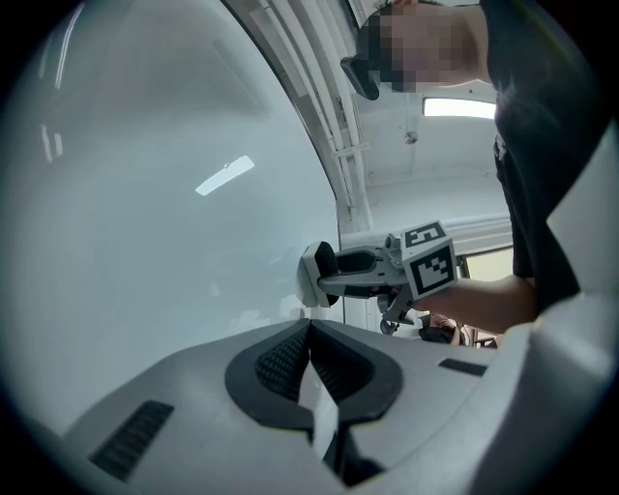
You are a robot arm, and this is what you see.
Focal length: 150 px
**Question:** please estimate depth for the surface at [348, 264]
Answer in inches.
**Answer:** 10.2 inches

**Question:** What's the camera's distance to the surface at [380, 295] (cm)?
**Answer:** 19.9 centimeters

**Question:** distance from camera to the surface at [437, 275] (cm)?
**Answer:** 13.5 centimeters

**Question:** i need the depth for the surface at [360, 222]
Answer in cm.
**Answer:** 223.5 centimeters

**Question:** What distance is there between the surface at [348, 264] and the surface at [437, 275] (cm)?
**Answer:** 14.7 centimeters

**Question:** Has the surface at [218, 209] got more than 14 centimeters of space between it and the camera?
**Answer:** no

